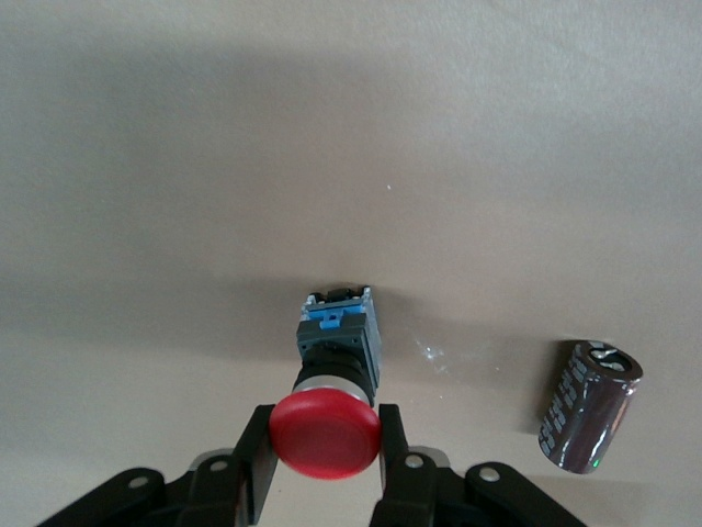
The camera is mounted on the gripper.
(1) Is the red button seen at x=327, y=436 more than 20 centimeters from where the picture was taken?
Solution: no
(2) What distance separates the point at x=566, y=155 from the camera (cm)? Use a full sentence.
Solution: The point at x=566, y=155 sits 17.2 centimeters from the camera.
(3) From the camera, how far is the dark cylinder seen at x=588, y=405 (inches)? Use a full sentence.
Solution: Along the camera's viewing axis, the dark cylinder seen at x=588, y=405 is 7.7 inches out.
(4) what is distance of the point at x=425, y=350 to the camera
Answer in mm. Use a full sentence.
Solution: Looking through the camera, the point at x=425, y=350 is about 214 millimeters away.
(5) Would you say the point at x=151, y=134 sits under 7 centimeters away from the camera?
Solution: no
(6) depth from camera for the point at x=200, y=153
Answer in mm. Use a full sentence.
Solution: From the viewpoint of this photo, the point at x=200, y=153 is 176 millimeters away.
